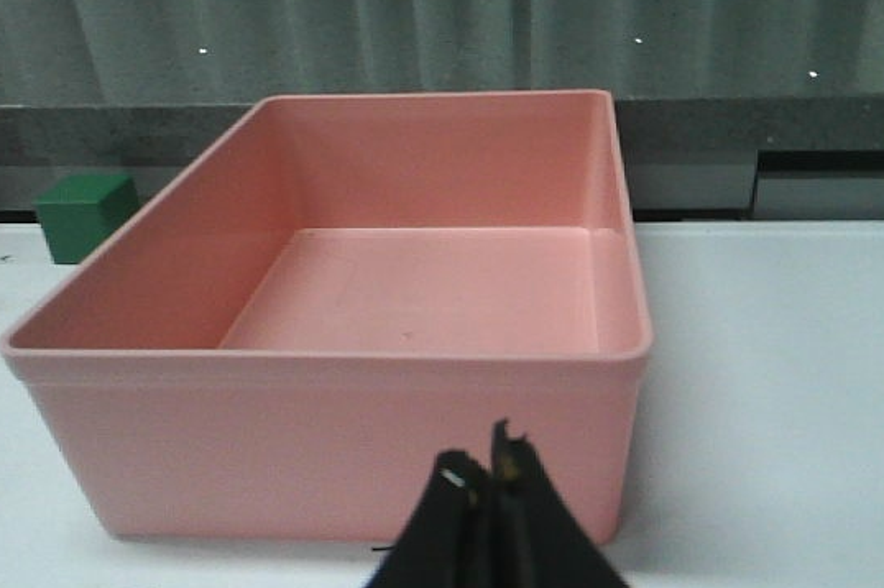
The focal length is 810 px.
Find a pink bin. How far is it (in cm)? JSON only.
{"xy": [347, 404], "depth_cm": 29.6}
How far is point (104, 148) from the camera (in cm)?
60.6
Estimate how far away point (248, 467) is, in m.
0.319
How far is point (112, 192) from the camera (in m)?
0.569
